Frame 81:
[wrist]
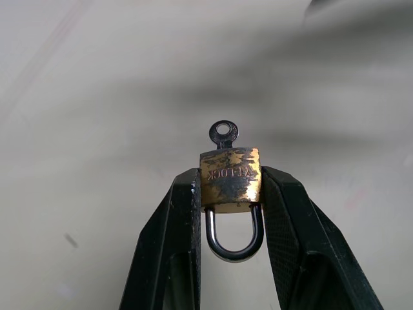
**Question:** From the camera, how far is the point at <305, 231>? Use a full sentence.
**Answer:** The distance from the camera to the point at <305, 231> comes out to 0.062m.

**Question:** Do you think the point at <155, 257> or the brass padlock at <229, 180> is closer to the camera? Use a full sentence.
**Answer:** Weighing the point at <155, 257> against the brass padlock at <229, 180> for camera distance, the nearer is the point at <155, 257>.

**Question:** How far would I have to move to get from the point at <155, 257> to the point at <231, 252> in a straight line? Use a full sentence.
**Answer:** From the point at <155, 257> to the point at <231, 252> it is 0.035m.

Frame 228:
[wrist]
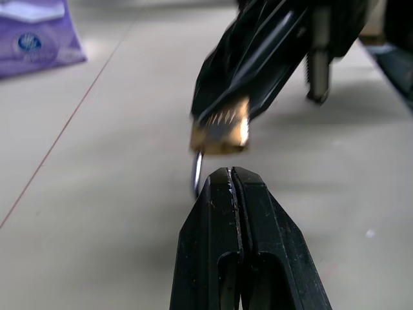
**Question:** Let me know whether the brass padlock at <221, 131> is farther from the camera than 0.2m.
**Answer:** Nope

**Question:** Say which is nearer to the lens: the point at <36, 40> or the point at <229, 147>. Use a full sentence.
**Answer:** Between the point at <36, 40> and the point at <229, 147>, the one more in the foreground is the point at <229, 147>.

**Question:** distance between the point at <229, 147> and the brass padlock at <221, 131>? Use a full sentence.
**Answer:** Measured point to point, the point at <229, 147> and the brass padlock at <221, 131> are 0.007m apart.

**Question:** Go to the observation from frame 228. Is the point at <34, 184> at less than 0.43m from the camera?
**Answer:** Yep

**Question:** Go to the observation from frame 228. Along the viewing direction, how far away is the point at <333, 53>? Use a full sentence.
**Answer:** The distance from the camera to the point at <333, 53> comes out to 0.116m.

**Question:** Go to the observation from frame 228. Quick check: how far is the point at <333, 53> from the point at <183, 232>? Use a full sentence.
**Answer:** In the real scene, the point at <333, 53> and the point at <183, 232> are separated by 0.106m, point to point.

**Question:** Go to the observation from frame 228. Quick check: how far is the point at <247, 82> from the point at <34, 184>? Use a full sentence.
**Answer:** The actual distance between the point at <247, 82> and the point at <34, 184> is close to 0.210m.

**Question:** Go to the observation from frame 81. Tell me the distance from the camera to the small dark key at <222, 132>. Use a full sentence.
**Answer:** The scene depth at the small dark key at <222, 132> is 0.105m.

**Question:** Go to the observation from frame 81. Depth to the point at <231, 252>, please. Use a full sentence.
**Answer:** The camera is separated from the point at <231, 252> by 0.086m.

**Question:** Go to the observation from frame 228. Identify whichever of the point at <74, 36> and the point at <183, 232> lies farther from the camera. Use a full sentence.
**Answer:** Of the pair the point at <74, 36> and the point at <183, 232>, the one farther out is the point at <74, 36>.

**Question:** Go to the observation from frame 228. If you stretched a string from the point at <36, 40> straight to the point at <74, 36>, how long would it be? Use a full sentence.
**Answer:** The Euclidean distance from the point at <36, 40> to the point at <74, 36> measures 0.044m.

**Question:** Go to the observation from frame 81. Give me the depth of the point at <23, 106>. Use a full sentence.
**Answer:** The estimated depth of the point at <23, 106> from the camera is 0.193m.

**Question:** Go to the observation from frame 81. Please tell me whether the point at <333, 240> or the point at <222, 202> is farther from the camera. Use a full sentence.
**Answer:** Comparing the point at <333, 240> with the point at <222, 202>, the object at greater depth is the point at <222, 202>.

